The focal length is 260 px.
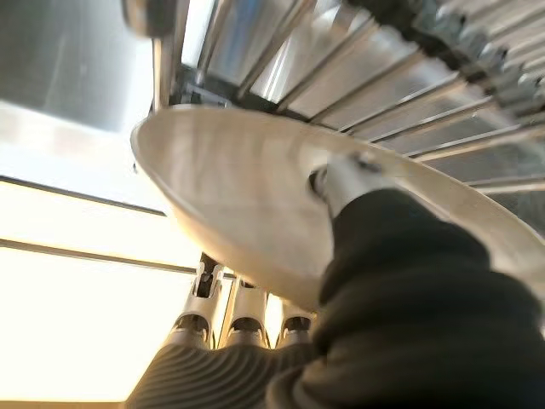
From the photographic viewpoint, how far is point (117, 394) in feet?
0.895

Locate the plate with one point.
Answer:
(255, 204)
